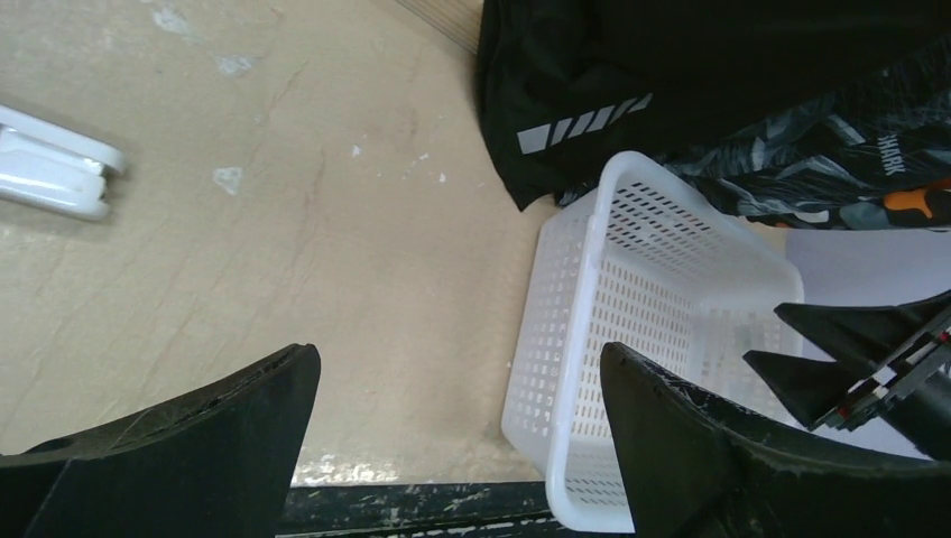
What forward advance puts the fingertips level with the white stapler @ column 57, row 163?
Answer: 10.4 centimetres.
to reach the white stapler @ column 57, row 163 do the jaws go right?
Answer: No.
